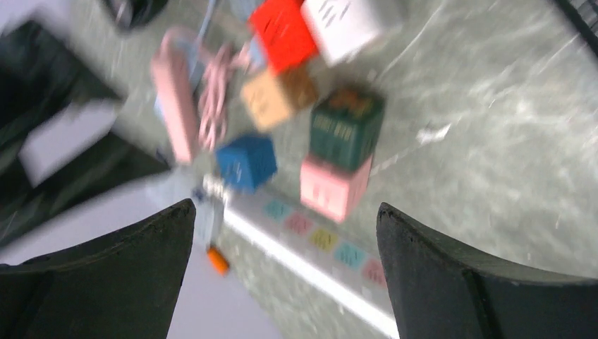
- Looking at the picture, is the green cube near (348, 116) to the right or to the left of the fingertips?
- Right
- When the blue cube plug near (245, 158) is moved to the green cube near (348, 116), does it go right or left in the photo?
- Right
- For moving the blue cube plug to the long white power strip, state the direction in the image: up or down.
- Down
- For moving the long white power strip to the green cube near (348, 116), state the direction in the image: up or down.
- Up
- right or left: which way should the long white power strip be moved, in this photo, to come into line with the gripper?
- Left
